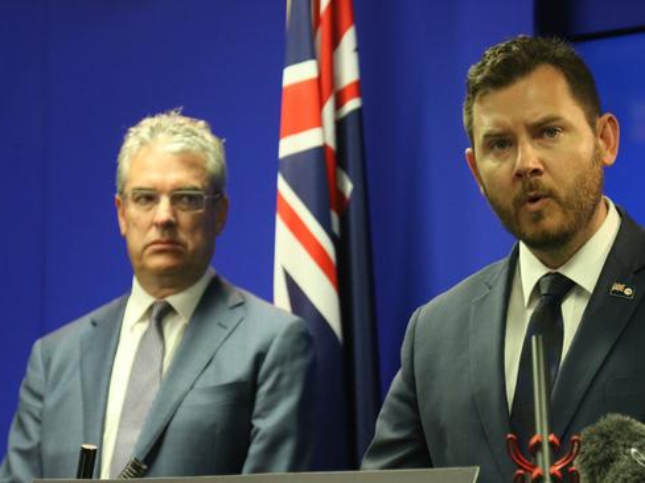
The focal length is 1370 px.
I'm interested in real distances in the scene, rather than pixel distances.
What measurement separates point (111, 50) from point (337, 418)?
193 centimetres

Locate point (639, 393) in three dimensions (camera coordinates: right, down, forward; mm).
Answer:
(596, 287, 2568)

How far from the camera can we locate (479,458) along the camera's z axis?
271 centimetres

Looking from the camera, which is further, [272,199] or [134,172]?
[272,199]

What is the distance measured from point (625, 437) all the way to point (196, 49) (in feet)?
12.7

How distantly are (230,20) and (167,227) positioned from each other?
155 centimetres

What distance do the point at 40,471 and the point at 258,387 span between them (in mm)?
659

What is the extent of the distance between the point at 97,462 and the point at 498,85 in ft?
5.33

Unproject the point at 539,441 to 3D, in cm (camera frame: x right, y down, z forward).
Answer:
(24, 22, 148)

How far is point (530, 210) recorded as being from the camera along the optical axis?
270 cm

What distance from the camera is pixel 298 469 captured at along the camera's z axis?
12.0 feet

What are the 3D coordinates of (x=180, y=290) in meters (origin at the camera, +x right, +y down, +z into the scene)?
(-0.41, 0.14, 3.95)

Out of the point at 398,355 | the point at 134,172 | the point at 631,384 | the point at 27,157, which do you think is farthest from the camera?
the point at 27,157

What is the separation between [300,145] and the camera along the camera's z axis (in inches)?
179

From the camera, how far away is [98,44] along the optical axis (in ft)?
18.1

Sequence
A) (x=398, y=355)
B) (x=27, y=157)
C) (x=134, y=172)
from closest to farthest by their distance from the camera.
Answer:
(x=134, y=172), (x=398, y=355), (x=27, y=157)

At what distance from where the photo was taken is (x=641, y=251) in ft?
9.05

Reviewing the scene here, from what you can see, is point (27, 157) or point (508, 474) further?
point (27, 157)

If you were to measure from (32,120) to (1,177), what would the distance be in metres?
0.27

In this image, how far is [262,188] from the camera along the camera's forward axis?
16.7ft

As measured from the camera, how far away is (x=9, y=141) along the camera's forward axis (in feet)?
18.6

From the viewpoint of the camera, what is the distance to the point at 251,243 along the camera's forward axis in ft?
16.8

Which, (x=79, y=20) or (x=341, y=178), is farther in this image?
(x=79, y=20)
